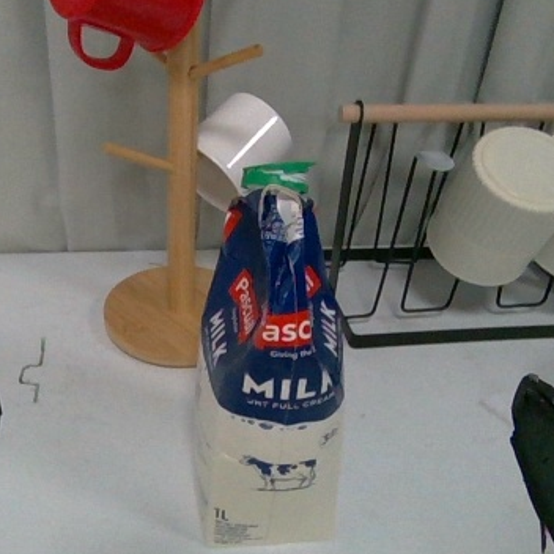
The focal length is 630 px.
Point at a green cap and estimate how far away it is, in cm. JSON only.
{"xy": [284, 173], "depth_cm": 27.9}
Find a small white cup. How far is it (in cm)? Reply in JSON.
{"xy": [504, 202], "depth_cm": 40.7}
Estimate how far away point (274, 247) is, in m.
0.26
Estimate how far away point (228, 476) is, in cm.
31.2
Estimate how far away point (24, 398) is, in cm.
44.6
